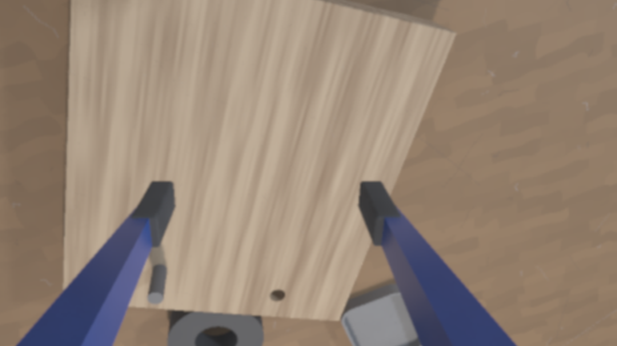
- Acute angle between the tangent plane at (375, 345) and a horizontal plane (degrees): 0
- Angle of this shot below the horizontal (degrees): 58
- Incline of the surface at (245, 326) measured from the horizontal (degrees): 0
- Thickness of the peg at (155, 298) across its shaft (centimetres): 0.9
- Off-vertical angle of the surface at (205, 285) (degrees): 90
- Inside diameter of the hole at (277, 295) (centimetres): 1.1
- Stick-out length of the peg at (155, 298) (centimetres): 2.4
